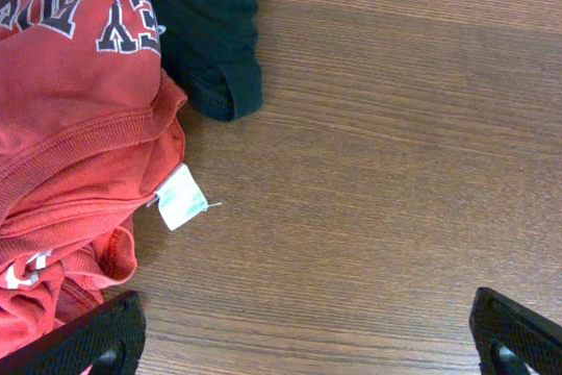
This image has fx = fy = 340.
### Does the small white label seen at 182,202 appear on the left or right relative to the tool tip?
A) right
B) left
B) left

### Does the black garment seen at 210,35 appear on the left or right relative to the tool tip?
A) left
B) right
A) left

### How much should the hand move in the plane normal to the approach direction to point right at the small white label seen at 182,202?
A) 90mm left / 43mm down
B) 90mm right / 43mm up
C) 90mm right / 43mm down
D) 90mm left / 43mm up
A) 90mm left / 43mm down

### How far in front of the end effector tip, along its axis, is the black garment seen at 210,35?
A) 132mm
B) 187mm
B) 187mm

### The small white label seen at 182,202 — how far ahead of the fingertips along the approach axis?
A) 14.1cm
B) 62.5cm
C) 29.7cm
A) 14.1cm

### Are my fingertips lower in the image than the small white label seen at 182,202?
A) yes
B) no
A) yes

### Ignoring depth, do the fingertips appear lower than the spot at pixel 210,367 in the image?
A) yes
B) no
B) no

